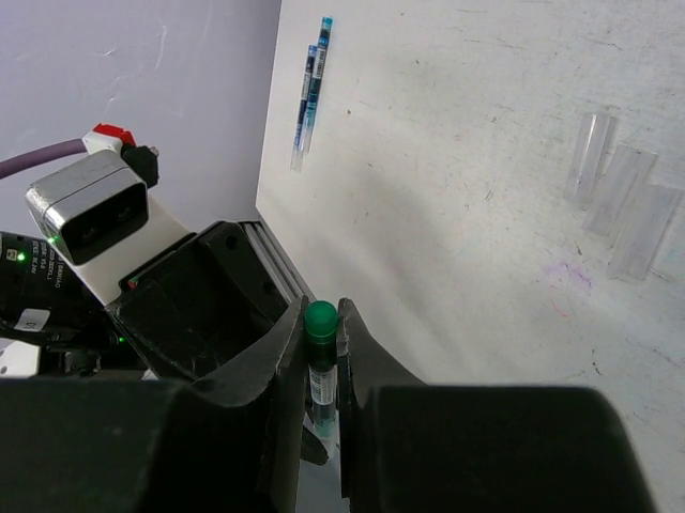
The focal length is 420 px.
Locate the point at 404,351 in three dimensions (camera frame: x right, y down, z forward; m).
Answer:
(0.049, 0.071, 0.338)

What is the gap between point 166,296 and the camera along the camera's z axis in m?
0.201

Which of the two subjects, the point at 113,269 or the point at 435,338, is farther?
the point at 435,338

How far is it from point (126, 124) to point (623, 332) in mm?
641

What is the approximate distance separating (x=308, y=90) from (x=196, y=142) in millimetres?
262

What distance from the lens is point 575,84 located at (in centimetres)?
20.4

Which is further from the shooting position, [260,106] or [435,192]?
[260,106]

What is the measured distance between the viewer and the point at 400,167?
0.334 metres

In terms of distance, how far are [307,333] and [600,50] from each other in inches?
7.47

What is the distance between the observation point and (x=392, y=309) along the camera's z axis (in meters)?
0.352

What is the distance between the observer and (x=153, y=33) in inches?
21.95

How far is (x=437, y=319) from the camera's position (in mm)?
301

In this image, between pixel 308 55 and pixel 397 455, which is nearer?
pixel 397 455

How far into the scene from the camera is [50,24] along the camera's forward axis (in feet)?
1.670

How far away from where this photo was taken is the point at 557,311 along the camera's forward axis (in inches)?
8.55

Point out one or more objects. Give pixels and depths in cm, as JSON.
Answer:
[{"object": "pen", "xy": [321, 369], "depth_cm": 13.3}]

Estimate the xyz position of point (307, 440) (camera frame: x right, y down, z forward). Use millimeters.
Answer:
(-17, 84, 198)

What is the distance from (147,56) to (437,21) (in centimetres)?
44.8
